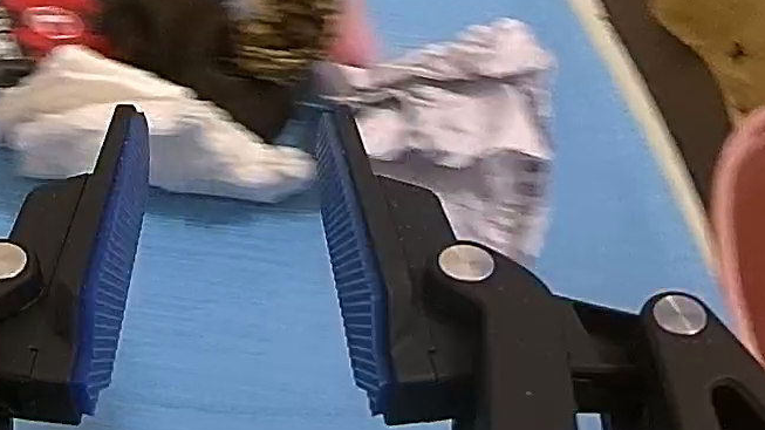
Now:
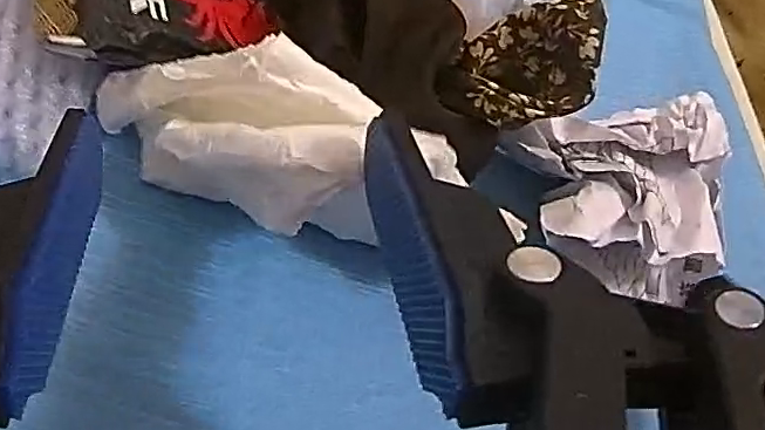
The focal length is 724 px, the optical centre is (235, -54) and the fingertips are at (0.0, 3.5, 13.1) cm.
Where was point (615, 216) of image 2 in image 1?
[388, 131]
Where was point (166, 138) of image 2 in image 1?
[23, 141]
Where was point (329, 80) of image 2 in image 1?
[130, 73]
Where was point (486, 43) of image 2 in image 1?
[258, 21]
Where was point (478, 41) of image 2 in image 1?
[248, 22]
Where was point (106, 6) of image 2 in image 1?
out of view
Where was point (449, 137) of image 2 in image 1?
[228, 97]
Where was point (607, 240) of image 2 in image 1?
[385, 153]
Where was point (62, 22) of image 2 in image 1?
out of view
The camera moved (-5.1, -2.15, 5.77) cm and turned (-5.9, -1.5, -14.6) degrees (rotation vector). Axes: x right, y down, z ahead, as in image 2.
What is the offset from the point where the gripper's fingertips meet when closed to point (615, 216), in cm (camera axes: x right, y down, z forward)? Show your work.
Match in image 1: (388, 131)
Lens distortion: too large to triangulate
Depth ~ 14.7 cm
Right of the camera ~ 9.1 cm
Down from the camera ~ 6.4 cm
From the fingertips = (right, down, depth) - fingertips = (9.1, 6.4, 14.7) - (0.0, 3.5, 13.1) = (9.1, 2.9, 1.6) cm
Between the fingers? no
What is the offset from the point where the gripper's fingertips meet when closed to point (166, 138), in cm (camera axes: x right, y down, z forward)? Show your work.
Match in image 1: (23, 141)
Lens distortion: too large to triangulate
Depth ~ 14.1 cm
Right of the camera = (x - centre x) * depth / focal length = (166 - 235) * 14.1 / 724 = -1.3 cm
Down from the camera = (y - centre y) * depth / focal length = (138 - (-54)) * 14.1 / 724 = 3.7 cm
From the fingertips = (right, down, depth) - fingertips = (-1.3, 3.7, 14.1) - (0.0, 3.5, 13.1) = (-1.3, 0.2, 1.0) cm
Between the fingers? maybe
